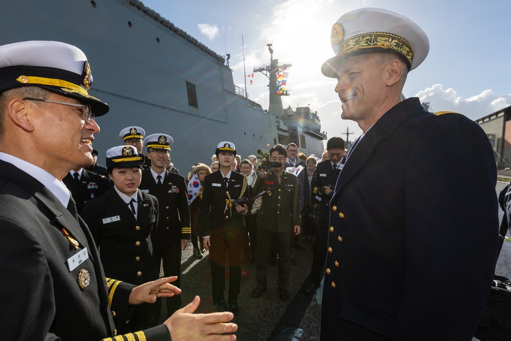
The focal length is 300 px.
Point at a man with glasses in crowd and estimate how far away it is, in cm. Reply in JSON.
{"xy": [168, 209], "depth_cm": 250.1}
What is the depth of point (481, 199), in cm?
88.4
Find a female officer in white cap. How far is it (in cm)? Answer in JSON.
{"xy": [126, 227], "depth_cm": 188.8}
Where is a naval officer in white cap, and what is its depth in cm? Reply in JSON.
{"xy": [402, 216], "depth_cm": 100.1}
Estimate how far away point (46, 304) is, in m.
0.811
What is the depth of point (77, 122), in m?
1.019
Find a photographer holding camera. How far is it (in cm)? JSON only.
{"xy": [321, 204], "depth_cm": 291.9}
